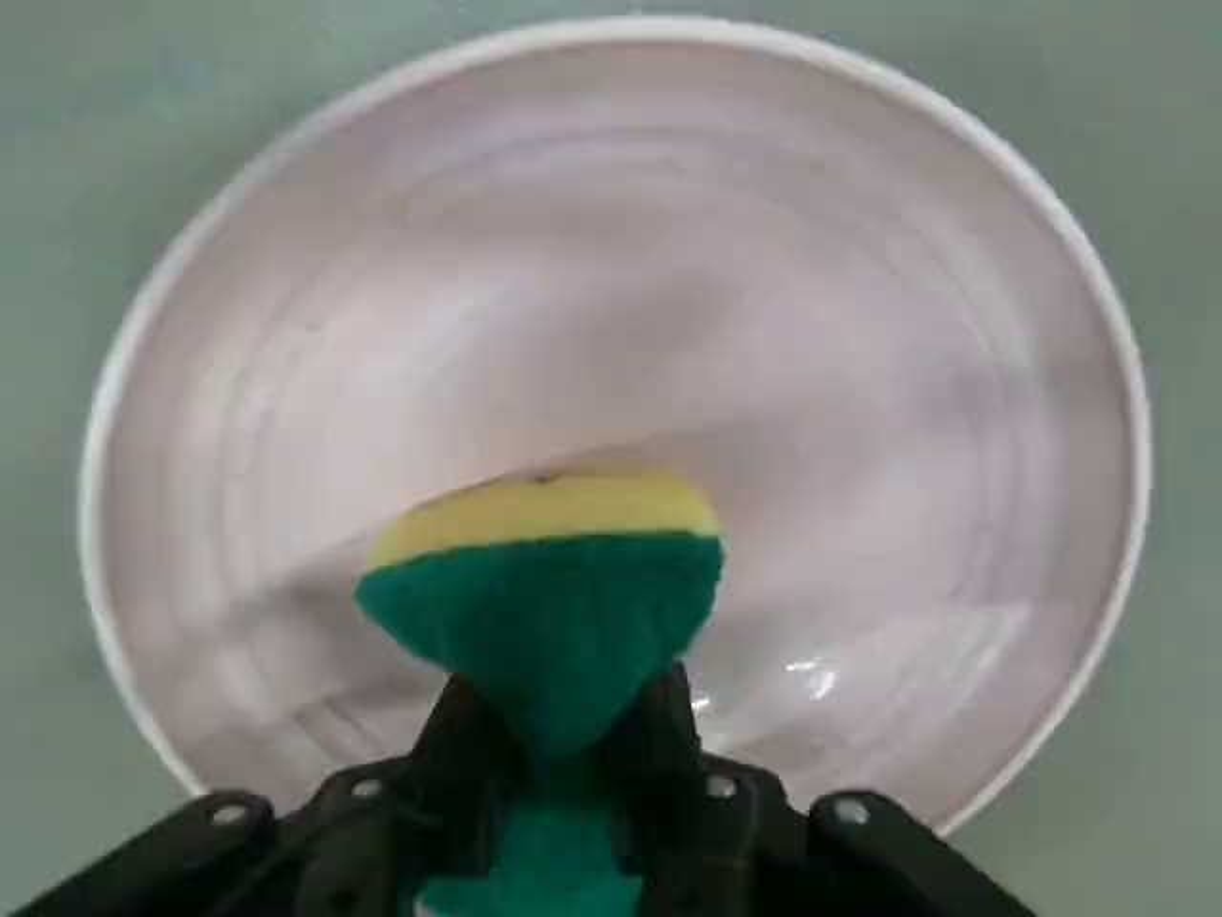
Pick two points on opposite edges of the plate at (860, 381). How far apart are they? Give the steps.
True size: about 18.8 cm
Edge pixels: (98, 396), (1146, 436)
Size in pixels = sqrt((1146 - 98)^2 + (436 - 396)^2) = 1049 px
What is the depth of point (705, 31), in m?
0.11
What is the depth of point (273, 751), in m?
0.16
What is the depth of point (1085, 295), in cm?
12.8
